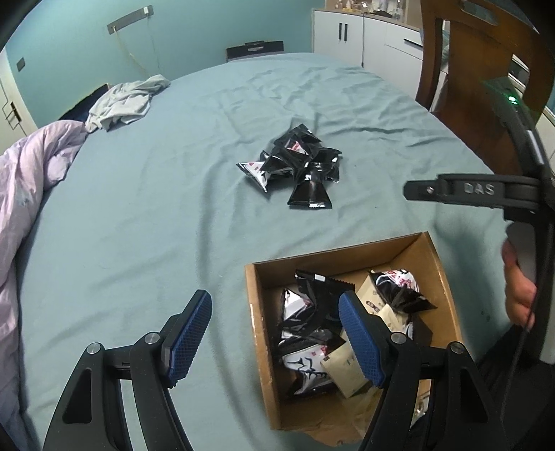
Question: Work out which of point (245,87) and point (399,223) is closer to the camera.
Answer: Point (399,223).

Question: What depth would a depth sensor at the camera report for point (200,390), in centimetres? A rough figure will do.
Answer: About 17 centimeters.

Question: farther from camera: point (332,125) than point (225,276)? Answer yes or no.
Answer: Yes.

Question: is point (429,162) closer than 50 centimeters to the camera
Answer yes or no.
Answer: Yes.

